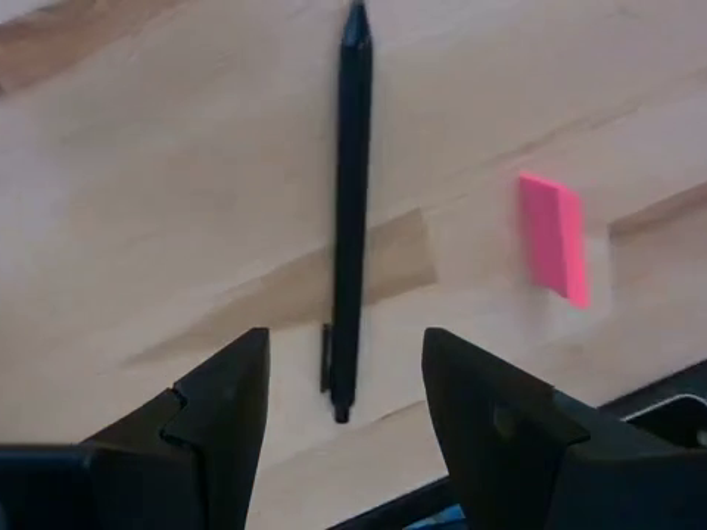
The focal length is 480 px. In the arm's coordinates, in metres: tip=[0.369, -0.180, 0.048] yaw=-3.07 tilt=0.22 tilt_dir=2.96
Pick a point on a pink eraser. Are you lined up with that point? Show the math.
Pink eraser: pixel (556, 234)
Going straight down, the gripper lands at: (302, 254)
Offset right in the image ≈ 0.087 m
Offset up in the image ≈ 0.007 m
Image right, in the arm's axes = (cos(yaw), sin(yaw)) = (cos(-3.07), sin(-3.07)) = (-0.997, -0.072)
Image up, in the arm's axes = (-sin(yaw), cos(yaw)) = (0.072, -0.997)
Move = offset right * image right + offset up * image up = 0.087 * (-0.997, -0.072) + 0.007 * (0.072, -0.997) = (-0.086, -0.013) m
New position = tip + move = (0.369, -0.180) + (-0.086, -0.013) = (0.283, -0.193) m
Length of the move = sqrt((-0.086)^2 + (-0.013)^2) = 0.087 m
Lined up (within 0.02 m)? 0.087 >= 0.02, so no
